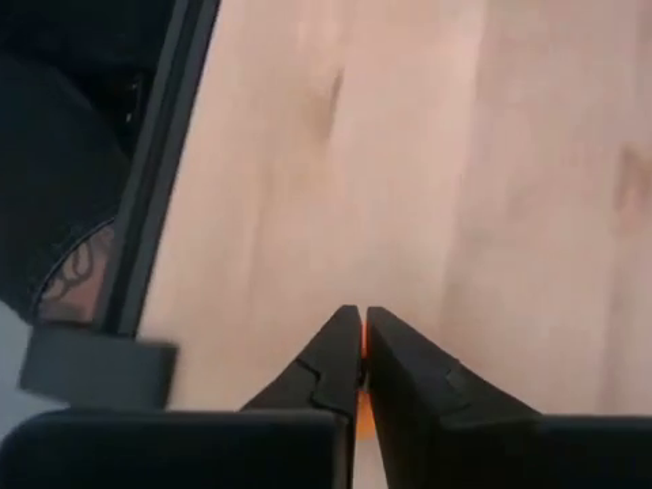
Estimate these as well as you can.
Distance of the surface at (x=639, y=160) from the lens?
about 13.5 centimeters

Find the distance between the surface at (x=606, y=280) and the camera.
about 13.1 centimeters

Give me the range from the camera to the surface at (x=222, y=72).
about 17.5 centimeters

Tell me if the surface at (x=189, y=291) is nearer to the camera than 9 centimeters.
no

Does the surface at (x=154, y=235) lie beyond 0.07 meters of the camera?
yes

